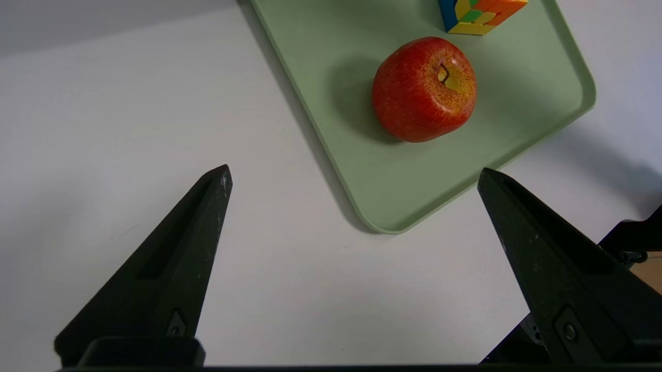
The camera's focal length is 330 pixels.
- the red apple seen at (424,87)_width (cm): 8
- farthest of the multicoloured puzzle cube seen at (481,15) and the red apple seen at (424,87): multicoloured puzzle cube
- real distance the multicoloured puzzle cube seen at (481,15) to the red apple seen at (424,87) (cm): 16
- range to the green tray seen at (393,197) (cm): 29
